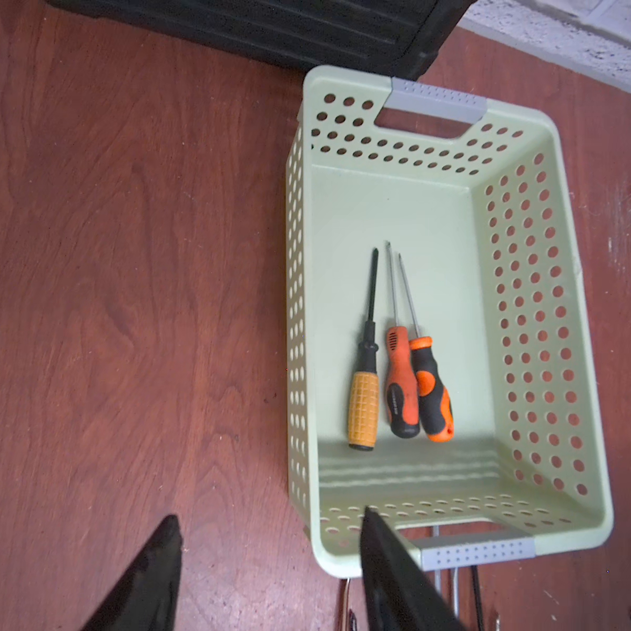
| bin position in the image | 388,208 |
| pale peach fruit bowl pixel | pale peach fruit bowl not found |
